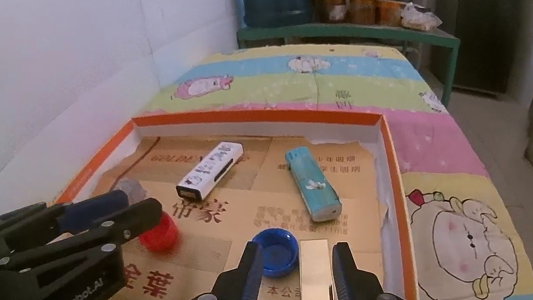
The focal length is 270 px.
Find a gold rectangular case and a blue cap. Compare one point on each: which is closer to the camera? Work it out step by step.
Gold rectangular case: at (316, 291), depth ≈ 13.2 cm
Blue cap: at (274, 252), depth ≈ 16.3 cm
Comparison: 13.2 < 16.3
Closer: gold rectangular case
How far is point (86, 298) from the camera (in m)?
0.066
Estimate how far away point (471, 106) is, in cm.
150.0
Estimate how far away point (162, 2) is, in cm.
41.2
